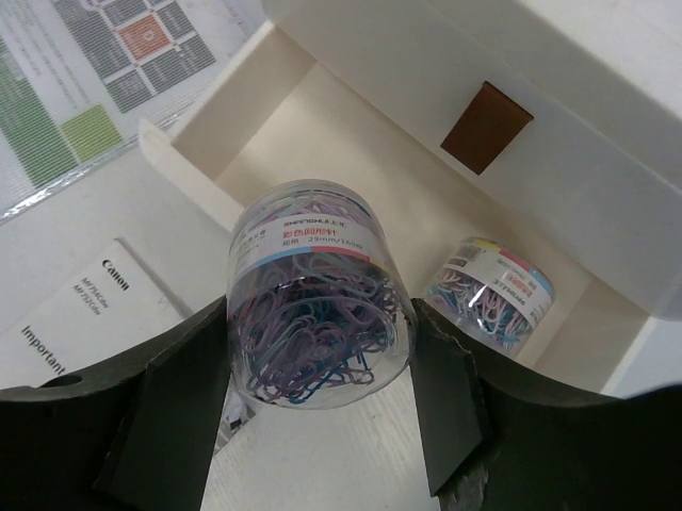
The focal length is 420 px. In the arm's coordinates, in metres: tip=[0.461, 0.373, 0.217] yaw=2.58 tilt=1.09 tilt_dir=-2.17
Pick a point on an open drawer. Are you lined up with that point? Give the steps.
Open drawer: pixel (321, 128)
Where the gripper would land if lowered straight down: (323, 308)
Offset right in the image ≈ -0.001 m
Offset up in the image ≈ 0.122 m
Image right, in the arm's axes = (cos(yaw), sin(yaw)) = (cos(2.58), sin(2.58)) = (-0.846, 0.533)
Image up, in the arm's axes = (-sin(yaw), cos(yaw)) = (-0.533, -0.846)
Move = offset right × image right + offset up × image up = -0.001 × (-0.846, 0.533) + 0.122 × (-0.533, -0.846) = (-0.064, -0.104) m
New position = tip + move = (0.461, 0.373) + (-0.064, -0.104) = (0.397, 0.269) m
Length of the move = √((-0.064)² + (-0.104)²) = 0.122 m
Lined up (within 0.02 m)? 0.122 ≥ 0.02, so no
